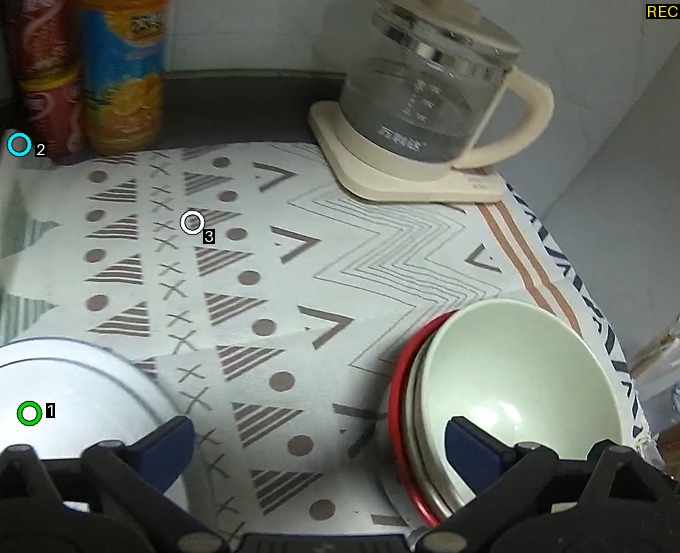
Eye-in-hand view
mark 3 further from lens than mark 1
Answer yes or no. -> Yes
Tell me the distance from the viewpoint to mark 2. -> Around 10.6 inches
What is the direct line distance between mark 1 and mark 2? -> Around 8.9 inches
